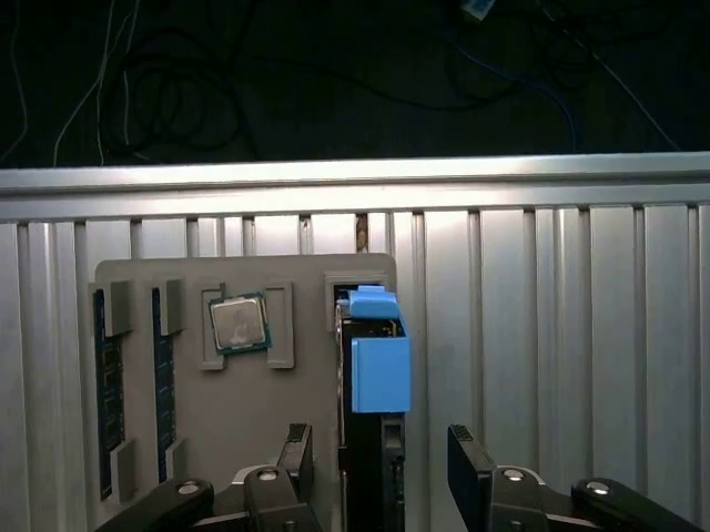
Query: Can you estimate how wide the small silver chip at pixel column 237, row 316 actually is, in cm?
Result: Looks like 3.5 centimetres.
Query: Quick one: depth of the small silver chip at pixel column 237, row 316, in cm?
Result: It's about 29.0 centimetres away.
